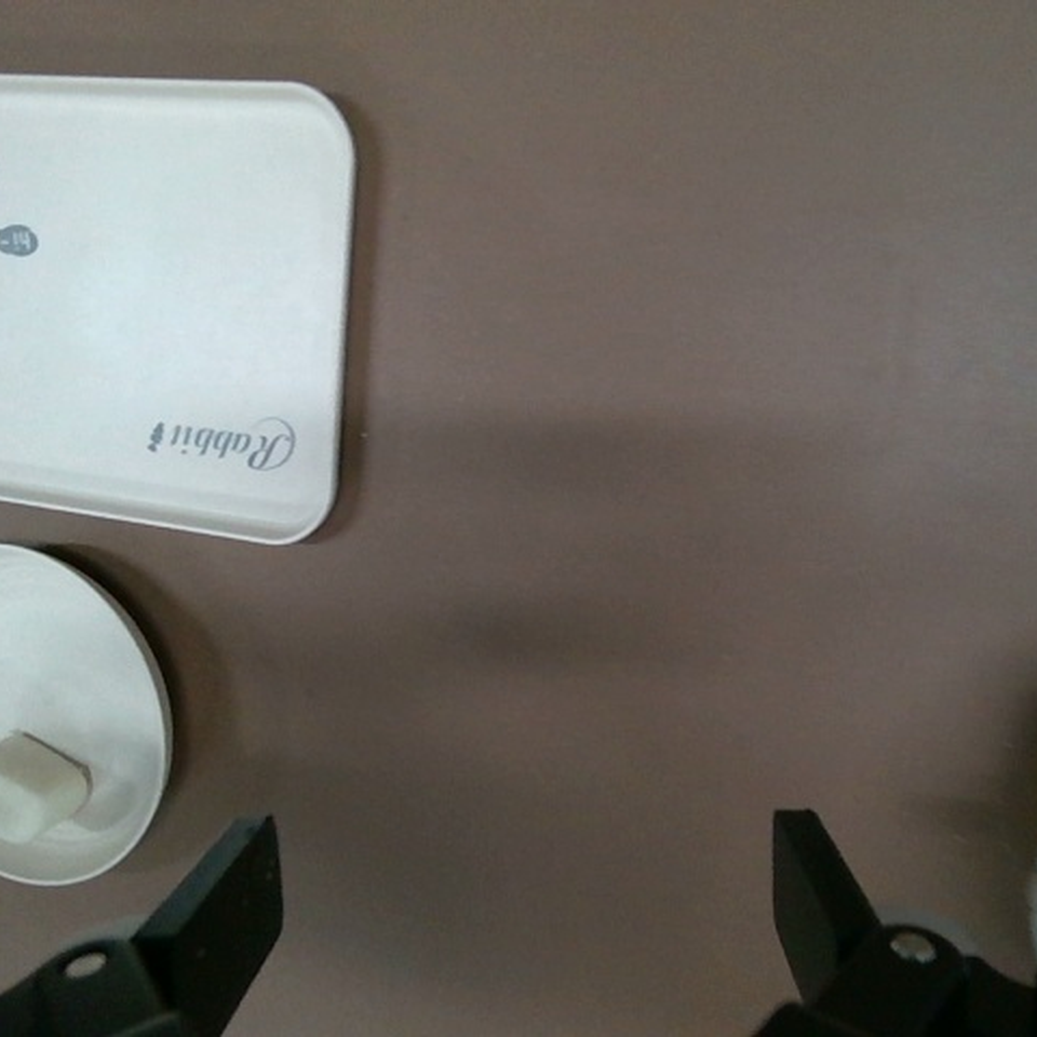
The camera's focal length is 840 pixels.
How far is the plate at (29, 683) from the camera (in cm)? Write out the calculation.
True size: about 19.5 cm
Edge pixels: (29, 549), (29, 882)
Apparent size = 882 - 549 = 333 px
Depth = focal length * true size / apparent size = 840 * 19.5 / 333 = 49.2 cm
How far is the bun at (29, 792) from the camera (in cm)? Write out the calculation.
True size: about 5.8 cm
Edge pixels: (0, 742), (50, 828)
Apparent size = sqrt((50 - 0)^2 + (828 - 742)^2) = 99 px
Depth = focal length * true size / apparent size = 840 * 5.8 / 99 = 49.2 cm
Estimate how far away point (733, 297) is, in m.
0.36
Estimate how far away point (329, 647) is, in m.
0.43
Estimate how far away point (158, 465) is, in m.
0.44
